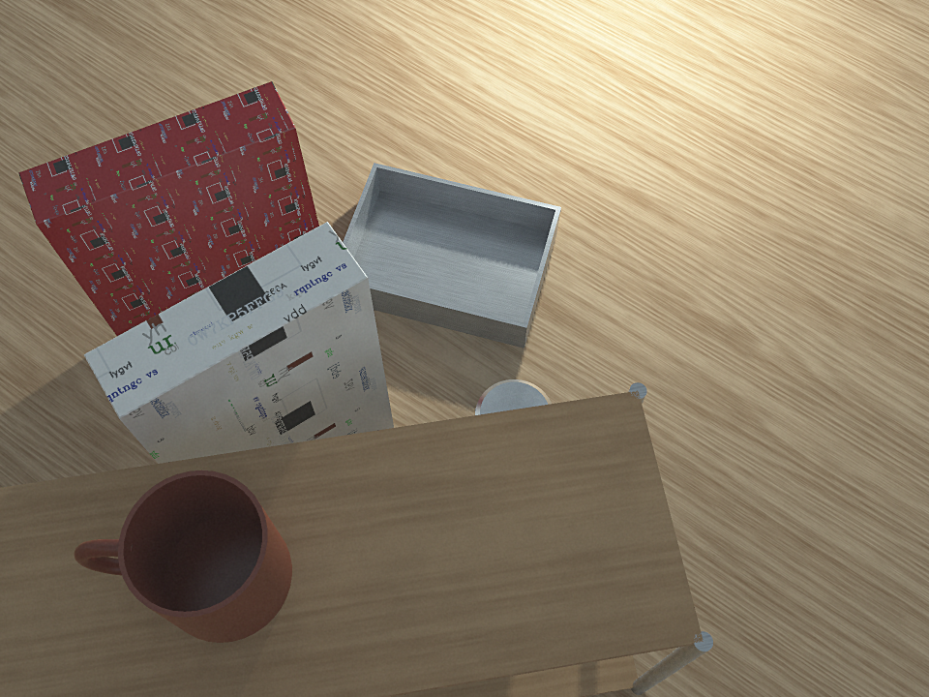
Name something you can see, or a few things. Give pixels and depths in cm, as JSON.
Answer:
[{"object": "tray", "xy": [452, 253], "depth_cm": 101.1}]

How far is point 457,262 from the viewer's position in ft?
3.302

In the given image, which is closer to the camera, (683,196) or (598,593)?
(598,593)

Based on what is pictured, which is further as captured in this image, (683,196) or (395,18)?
(395,18)

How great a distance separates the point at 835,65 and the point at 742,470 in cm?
51.3

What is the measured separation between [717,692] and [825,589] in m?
0.137

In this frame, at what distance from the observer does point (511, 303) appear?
98.6cm

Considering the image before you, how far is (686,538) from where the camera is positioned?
0.888m

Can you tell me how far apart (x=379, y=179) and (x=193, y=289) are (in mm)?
247

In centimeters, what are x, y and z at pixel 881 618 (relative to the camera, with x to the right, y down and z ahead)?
(36.5, 23.6, 85.8)

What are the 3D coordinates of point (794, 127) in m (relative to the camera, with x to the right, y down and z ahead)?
(0.365, -0.245, 1.085)

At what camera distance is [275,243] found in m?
0.873

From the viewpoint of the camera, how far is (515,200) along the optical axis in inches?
38.99

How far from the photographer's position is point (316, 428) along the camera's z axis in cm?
81.2

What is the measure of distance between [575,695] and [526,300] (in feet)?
1.243

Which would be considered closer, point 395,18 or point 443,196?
point 443,196

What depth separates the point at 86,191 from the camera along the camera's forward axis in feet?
2.389

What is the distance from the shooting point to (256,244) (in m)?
0.861
